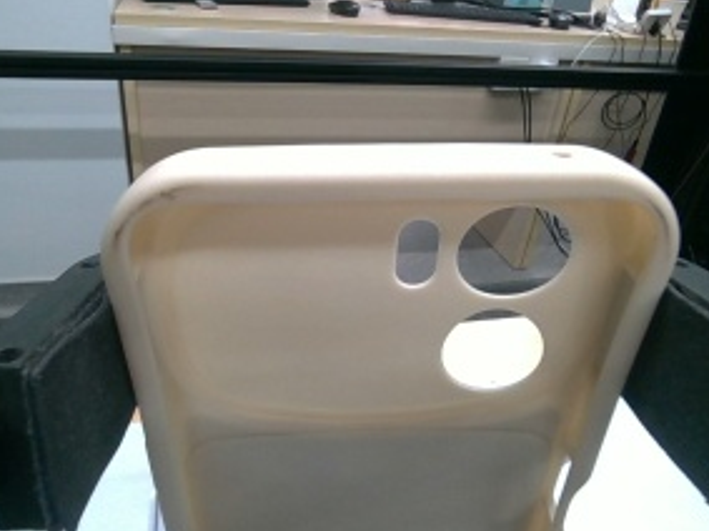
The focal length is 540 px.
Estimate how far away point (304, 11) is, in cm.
141.0
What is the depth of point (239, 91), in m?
1.330
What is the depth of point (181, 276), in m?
0.074
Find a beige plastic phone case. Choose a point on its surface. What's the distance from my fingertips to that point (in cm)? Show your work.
Where the fingertips would meet: pixel (369, 271), depth ≈ 11.2 cm
Beige plastic phone case: pixel (324, 437), depth ≈ 8.7 cm
Forward = object depth - fingertip depth = 8.7 - 11.2 = -2.5 cm
Right of the fingertips ≈ -1.0 cm
Down from the fingertips ≈ 2.5 cm
Distance = sqrt(forward^2 + right^2 + down^2) = sqrt((-2.5)^2 + (-1.0)^2 + 2.5^2) = 3.7 cm
